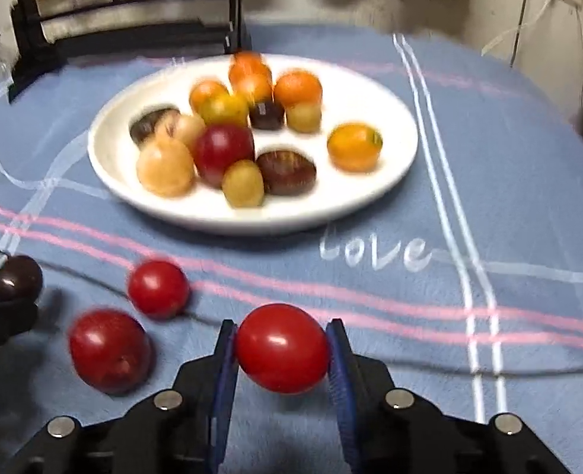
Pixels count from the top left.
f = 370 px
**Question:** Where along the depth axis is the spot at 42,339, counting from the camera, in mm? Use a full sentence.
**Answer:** The spot at 42,339 lies at roughly 161 mm from the camera.

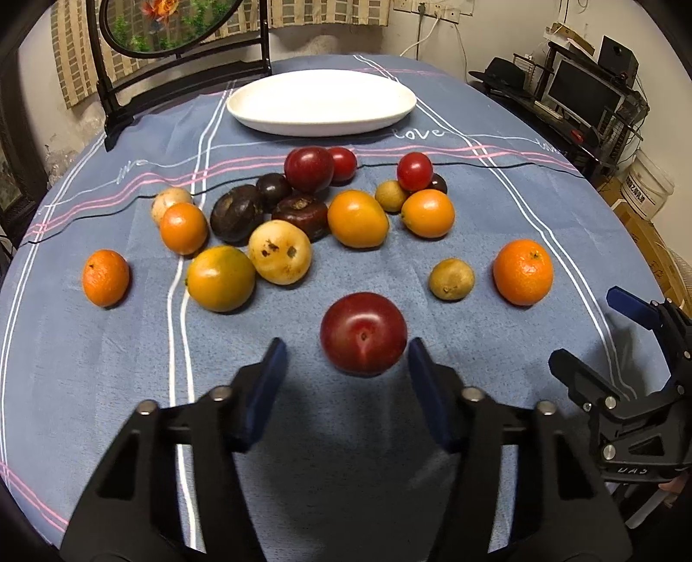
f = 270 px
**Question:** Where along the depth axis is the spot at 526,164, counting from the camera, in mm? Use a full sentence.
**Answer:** The spot at 526,164 lies at roughly 247 mm from the camera.

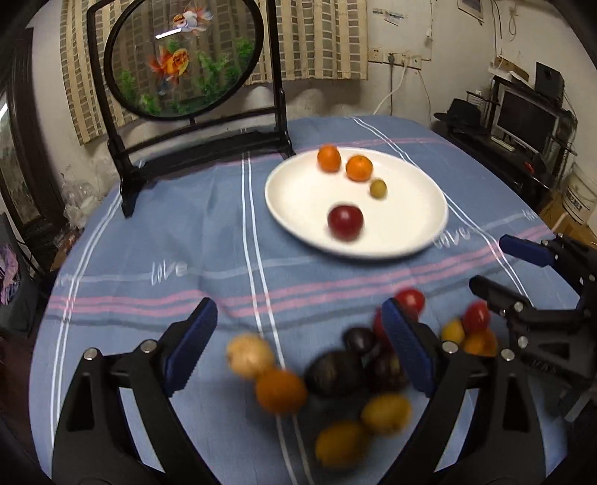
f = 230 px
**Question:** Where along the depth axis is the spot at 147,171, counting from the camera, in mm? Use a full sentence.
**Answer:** The spot at 147,171 lies at roughly 387 mm from the camera.

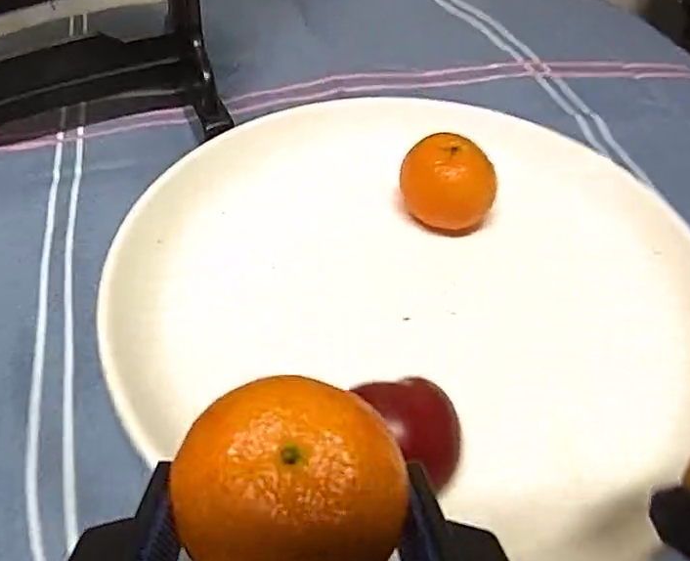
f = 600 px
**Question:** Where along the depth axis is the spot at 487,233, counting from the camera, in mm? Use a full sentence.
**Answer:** The spot at 487,233 lies at roughly 278 mm from the camera.

